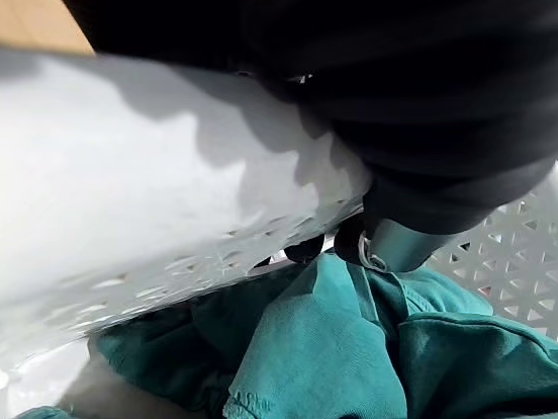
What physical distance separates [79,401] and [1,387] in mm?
41

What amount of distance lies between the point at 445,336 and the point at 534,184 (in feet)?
0.22

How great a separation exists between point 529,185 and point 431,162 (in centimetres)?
2.4

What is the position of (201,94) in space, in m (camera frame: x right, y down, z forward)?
(-0.013, -0.019, 0.052)

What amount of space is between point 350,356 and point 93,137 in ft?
0.31

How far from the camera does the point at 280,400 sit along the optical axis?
0.290ft

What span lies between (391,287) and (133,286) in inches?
3.97

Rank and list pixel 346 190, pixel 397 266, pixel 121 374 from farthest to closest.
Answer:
1. pixel 121 374
2. pixel 397 266
3. pixel 346 190

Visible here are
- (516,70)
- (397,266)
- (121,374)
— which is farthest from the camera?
(121,374)

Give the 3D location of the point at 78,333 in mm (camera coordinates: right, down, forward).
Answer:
(-90, 55, 135)

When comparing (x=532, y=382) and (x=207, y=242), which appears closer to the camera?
(x=207, y=242)

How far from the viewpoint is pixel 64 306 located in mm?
66

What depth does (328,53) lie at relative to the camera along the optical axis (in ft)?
0.18

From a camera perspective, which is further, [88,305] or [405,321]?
[405,321]

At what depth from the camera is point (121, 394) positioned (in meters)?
0.16

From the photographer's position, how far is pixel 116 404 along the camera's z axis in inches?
6.10

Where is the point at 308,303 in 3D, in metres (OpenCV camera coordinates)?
(0.010, 0.031, 0.102)

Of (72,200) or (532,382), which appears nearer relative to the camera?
(72,200)

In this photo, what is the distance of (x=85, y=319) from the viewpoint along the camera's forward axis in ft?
0.31

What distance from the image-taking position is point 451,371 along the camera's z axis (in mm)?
110

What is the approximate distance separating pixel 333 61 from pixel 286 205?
2.8 centimetres

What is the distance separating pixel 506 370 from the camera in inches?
3.89

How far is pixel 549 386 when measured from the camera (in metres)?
0.09
